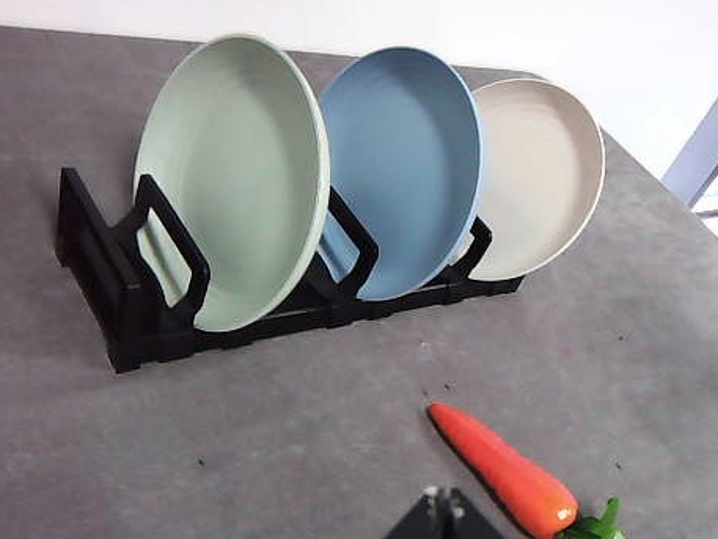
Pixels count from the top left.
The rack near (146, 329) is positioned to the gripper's left.
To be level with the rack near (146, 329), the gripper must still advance 13.8 inches.
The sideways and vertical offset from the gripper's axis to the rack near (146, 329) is 8.0 inches left and 2.9 inches down.
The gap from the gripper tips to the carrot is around 15.4 inches.
